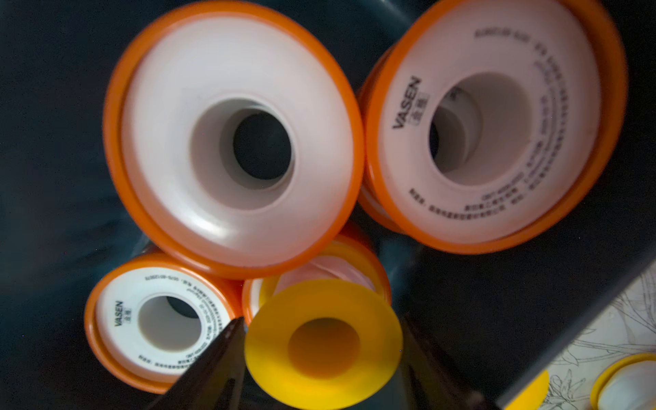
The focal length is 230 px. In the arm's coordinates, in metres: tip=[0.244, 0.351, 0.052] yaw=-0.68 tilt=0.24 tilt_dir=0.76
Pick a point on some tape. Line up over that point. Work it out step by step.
Tape: pixel (224, 62)
Where the gripper would land: (323, 332)
Gap right in the picture ≈ -0.027 m
Gap up in the picture ≈ 0.090 m
Picture right, in the arm's axes = (cos(yaw), sin(yaw)) = (cos(-0.68), sin(-0.68)) = (0.778, -0.629)
Picture up, in the arm's axes = (-sin(yaw), cos(yaw)) = (0.629, 0.778)
Move = gap right * picture right + gap up * picture up = -0.027 * (0.778, -0.629) + 0.090 * (0.629, 0.778) = (0.036, 0.087) m
Goal = tip + move = (0.244, 0.351) + (0.036, 0.087) = (0.280, 0.438) m
Distance to move = sqrt(0.036^2 + 0.087^2) = 0.094 m
Lined up before the move (within 0.02 m)? 0.094 >= 0.02, so no
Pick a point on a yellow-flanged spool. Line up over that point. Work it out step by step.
Yellow-flanged spool: pixel (299, 369)
Where the gripper would land: (323, 332)
Gap right in the picture ≈ -0.008 m
Gap up in the picture ≈ 0.001 m
Picture right, in the arm's axes = (cos(yaw), sin(yaw)) = (cos(-0.68), sin(-0.68)) = (0.778, -0.629)
Picture up, in the arm's axes = (-sin(yaw), cos(yaw)) = (0.629, 0.778)
Move = gap right * picture right + gap up * picture up = -0.008 * (0.778, -0.629) + 0.001 * (0.629, 0.778) = (-0.006, 0.006) m
Goal = tip + move = (0.244, 0.351) + (-0.006, 0.006) = (0.238, 0.357) m
Distance to move = sqrt((-0.006)^2 + 0.006^2) = 0.008 m
Lined up before the move (within 0.02 m)? 0.008 < 0.02, so yes
